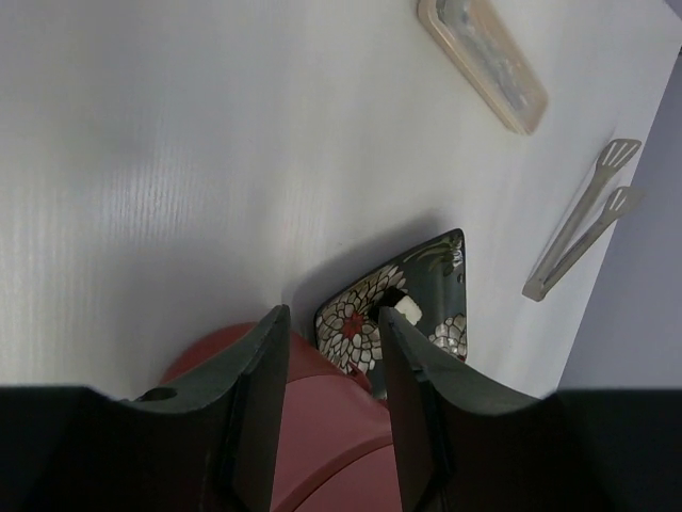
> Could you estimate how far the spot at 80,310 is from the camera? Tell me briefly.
25.8 cm, roughly.
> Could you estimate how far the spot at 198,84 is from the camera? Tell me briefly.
25.6 cm, roughly.
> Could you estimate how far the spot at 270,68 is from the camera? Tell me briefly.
28.0 cm, roughly.
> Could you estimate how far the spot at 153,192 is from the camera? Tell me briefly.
26.1 cm, roughly.
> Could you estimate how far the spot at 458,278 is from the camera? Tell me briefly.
44.7 cm, roughly.
